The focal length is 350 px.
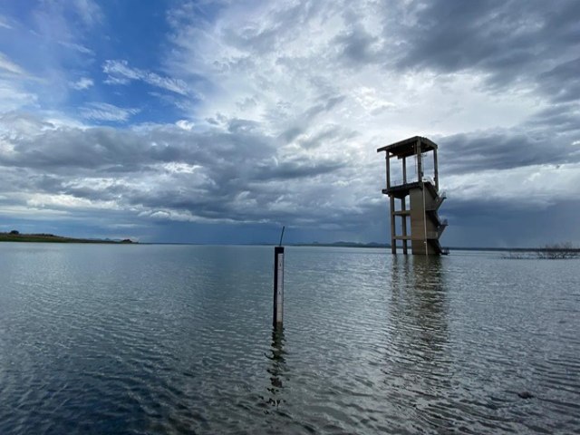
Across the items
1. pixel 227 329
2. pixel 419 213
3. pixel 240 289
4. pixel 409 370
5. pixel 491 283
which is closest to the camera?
pixel 409 370

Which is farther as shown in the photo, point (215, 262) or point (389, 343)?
point (215, 262)

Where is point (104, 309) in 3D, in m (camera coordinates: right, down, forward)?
(-9.92, 4.92, 18.94)

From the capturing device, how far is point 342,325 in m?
15.4

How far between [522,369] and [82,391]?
11638mm

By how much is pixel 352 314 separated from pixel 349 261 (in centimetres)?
5744

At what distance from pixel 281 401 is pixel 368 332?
287 inches

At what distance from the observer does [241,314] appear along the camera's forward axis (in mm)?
18000

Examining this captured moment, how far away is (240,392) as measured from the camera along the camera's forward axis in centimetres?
839

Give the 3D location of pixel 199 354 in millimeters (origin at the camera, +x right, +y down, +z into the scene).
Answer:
(-2919, 4444, 11453)

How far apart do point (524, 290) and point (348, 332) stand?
20.4 m

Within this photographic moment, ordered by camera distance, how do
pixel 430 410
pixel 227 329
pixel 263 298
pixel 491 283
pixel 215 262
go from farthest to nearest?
pixel 215 262
pixel 491 283
pixel 263 298
pixel 227 329
pixel 430 410

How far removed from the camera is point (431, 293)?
998 inches

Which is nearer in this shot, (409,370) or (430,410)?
(430,410)

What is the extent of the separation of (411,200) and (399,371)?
72983mm

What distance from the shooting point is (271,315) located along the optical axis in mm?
17516

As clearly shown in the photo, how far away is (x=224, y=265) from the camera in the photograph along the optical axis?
176ft

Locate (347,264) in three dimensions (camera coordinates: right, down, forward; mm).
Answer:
(10388, 8425, 63875)

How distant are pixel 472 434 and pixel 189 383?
6.40 m

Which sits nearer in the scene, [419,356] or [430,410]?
[430,410]

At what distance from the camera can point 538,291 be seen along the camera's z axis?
87.4 ft

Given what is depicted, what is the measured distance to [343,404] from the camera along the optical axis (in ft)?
25.4

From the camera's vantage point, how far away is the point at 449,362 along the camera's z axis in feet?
34.8
